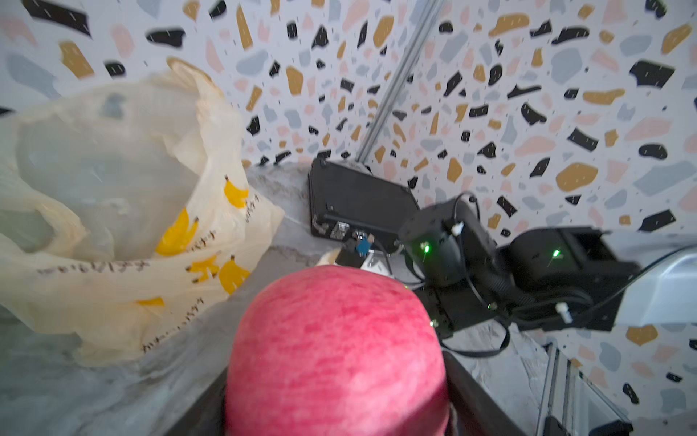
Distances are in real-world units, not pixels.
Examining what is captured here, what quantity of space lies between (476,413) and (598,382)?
2.624 ft

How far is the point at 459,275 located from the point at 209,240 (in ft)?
0.885

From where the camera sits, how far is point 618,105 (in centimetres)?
46.4

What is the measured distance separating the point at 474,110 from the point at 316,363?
0.729 m

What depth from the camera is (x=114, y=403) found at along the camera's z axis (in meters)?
0.240

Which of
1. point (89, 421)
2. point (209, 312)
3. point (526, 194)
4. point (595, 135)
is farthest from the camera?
point (526, 194)

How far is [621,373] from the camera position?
531 mm

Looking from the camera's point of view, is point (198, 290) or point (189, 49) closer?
point (198, 290)

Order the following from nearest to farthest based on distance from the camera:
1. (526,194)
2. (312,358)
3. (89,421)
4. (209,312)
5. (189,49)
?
(312,358) → (89,421) → (209,312) → (189,49) → (526,194)

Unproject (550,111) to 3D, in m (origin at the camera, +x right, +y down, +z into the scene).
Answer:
(0.448, -0.233, 0.530)

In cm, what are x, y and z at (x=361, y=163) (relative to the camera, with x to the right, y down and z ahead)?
(5.9, -20.4, 86.4)

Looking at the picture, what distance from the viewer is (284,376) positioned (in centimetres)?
6.3

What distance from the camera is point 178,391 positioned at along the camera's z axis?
0.871 feet

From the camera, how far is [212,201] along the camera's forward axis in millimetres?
287

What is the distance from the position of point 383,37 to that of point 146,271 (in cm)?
68.6

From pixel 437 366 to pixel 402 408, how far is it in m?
0.018

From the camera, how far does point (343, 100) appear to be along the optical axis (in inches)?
26.42

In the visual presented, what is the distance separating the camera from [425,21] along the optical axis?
2.118ft

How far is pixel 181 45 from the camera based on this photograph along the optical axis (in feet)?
1.220

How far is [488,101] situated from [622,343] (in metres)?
0.579

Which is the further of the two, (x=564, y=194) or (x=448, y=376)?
(x=564, y=194)

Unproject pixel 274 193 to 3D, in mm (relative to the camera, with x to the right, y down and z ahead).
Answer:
(-157, -67, 547)

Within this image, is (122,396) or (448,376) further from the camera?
(122,396)
